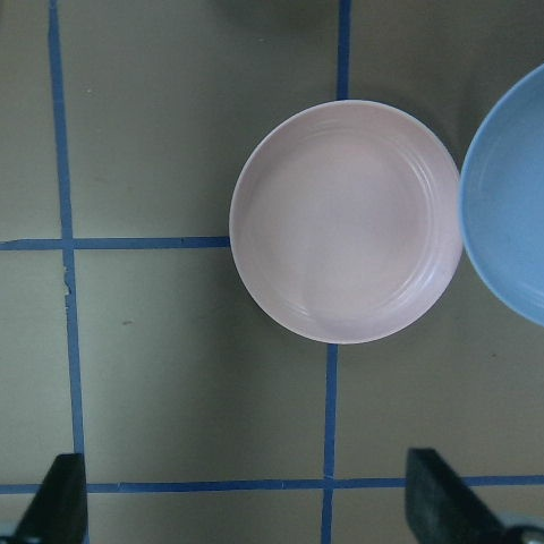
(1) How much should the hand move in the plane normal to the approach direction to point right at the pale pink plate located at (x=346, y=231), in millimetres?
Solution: Right by 114 millimetres, up by 60 millimetres
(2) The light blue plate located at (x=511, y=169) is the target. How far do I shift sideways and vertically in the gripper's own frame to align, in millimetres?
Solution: Right by 240 millimetres, up by 112 millimetres
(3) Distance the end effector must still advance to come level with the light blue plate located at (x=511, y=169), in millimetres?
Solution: 286 millimetres
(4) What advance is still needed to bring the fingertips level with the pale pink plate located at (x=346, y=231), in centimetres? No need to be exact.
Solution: 32 centimetres
